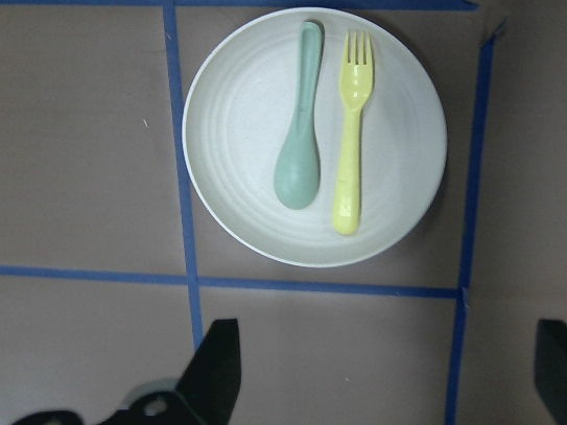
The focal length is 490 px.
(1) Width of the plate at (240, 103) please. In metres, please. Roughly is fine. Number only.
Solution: 0.21
